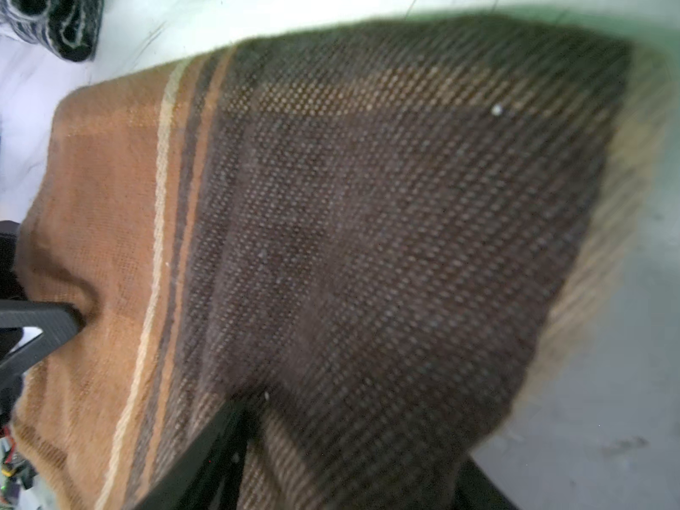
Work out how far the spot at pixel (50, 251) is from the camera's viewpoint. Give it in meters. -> 0.159 m.
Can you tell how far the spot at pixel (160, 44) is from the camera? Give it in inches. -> 6.4 in.
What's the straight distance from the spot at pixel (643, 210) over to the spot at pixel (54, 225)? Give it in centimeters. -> 25.6 cm.
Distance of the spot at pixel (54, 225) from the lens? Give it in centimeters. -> 15.8 cm.
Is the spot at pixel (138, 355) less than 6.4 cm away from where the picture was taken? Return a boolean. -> False
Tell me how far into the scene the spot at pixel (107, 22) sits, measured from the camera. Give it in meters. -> 0.199 m.
